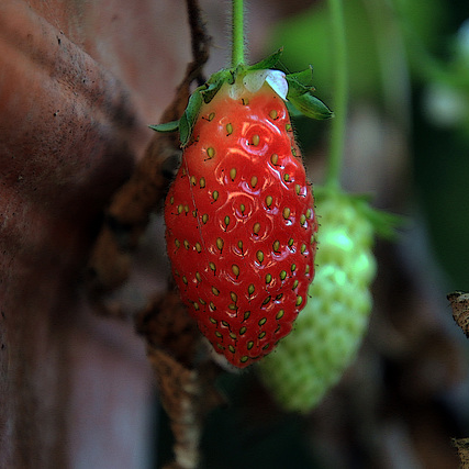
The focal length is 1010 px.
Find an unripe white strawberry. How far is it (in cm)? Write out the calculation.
Pixel: (327, 309)
Endpoints: (297, 410), (360, 199)
Size in pixels = sqrt((360 - 297)^2 + (410 - 199)^2) = 220 px
Real size: about 3.7 cm
Depth = focal length * real size / size in pixels = 1010 * 3.7 / 220 = 17.0 cm
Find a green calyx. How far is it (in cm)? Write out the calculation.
Pixel: (237, 75)
Endpoints: (152, 125), (314, 88)
Size in pixels = sqrt((314 - 152)^2 + (125 - 88)^2) = 166 px
Real size: about 2.2 cm
Depth = focal length * real size / size in pixels = 1010 * 2.2 / 166 = 13.4 cm
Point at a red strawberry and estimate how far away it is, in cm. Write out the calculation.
Pixel: (242, 220)
Endpoints: (242, 73), (242, 367)
Size in pixels = 367 - 73 = 294 px
Real size: about 3.9 cm
Depth = focal length * real size / size in pixels = 1010 * 3.9 / 294 = 13.4 cm
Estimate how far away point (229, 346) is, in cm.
14.0
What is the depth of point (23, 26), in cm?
12.7
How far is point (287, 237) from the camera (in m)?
0.135
